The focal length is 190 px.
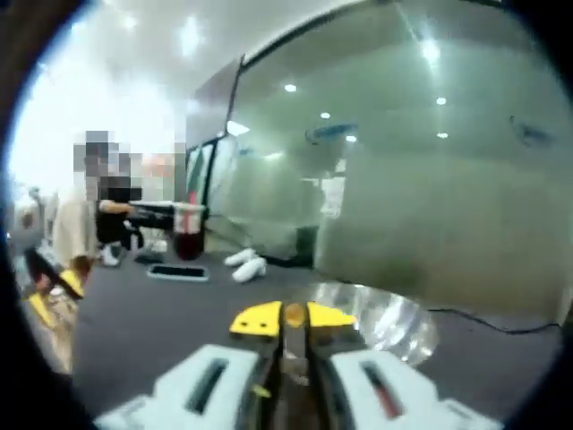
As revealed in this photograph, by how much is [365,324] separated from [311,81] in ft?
3.21

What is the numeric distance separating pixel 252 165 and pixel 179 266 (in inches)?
29.04

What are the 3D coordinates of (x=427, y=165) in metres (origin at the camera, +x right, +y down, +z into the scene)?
(0.385, -0.150, 0.432)

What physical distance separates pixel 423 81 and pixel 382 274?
0.67 m

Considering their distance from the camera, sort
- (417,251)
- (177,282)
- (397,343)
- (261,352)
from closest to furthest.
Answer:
(261,352) < (397,343) < (177,282) < (417,251)

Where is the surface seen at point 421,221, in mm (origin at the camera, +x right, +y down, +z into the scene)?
(359, 13, 447)

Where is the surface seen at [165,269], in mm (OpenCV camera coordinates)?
(-340, 137, 396)

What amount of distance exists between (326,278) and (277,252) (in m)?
0.33

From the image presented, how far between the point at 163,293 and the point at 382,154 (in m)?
0.70

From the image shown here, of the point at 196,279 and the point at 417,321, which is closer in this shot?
the point at 417,321

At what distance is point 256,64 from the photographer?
1.17m

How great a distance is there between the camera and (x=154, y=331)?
18.1cm

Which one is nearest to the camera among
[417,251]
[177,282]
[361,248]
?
[177,282]

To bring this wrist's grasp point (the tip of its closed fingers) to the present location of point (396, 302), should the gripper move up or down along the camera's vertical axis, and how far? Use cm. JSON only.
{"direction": "down", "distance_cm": 6.5}

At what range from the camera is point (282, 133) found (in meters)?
0.87

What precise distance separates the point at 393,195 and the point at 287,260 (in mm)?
425

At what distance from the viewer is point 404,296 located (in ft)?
1.50

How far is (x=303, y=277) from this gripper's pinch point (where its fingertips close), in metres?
0.45

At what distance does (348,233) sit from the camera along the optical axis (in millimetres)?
620

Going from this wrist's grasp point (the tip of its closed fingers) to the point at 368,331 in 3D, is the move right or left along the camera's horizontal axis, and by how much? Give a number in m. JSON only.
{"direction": "right", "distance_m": 0.087}

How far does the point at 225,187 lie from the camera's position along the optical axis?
4.162ft

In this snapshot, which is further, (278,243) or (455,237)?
(278,243)

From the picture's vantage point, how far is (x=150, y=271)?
354 mm

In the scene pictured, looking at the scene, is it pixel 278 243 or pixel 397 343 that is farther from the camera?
pixel 278 243

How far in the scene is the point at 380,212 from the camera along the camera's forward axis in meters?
0.54

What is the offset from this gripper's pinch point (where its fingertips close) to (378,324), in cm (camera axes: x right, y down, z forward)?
(9.9, 8.7, 7.4)

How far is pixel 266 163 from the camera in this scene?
3.104 ft
